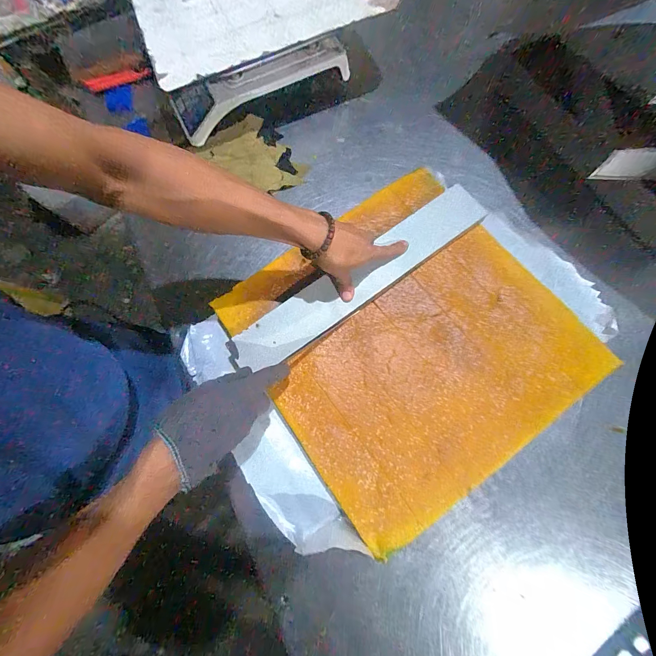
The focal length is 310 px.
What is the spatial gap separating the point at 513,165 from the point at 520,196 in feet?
0.18

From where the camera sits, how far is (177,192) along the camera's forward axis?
0.30 metres

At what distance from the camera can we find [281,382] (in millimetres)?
450

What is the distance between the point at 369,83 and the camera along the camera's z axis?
575mm

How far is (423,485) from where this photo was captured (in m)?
0.40

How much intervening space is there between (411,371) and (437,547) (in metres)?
0.23

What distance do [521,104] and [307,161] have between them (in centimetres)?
35.3

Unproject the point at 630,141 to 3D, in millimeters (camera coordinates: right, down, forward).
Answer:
(402, -249, 412)

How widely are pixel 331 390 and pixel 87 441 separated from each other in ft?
0.95

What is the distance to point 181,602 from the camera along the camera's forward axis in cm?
32.9

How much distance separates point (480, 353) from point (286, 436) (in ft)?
1.01

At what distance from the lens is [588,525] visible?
0.41 m

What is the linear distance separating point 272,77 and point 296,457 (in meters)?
0.64

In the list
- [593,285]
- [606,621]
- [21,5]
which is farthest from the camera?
[21,5]

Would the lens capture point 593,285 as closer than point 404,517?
No

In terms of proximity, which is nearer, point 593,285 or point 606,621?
point 606,621

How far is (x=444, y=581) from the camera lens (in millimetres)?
403

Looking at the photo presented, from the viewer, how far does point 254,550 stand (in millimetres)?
404

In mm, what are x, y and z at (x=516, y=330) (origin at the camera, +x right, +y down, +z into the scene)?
(275, 3, 451)

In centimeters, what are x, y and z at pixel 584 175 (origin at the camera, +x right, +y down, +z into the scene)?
(39.3, -23.5, 47.5)

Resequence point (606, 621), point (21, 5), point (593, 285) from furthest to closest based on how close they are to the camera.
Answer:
point (21, 5)
point (593, 285)
point (606, 621)

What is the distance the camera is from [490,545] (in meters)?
0.41
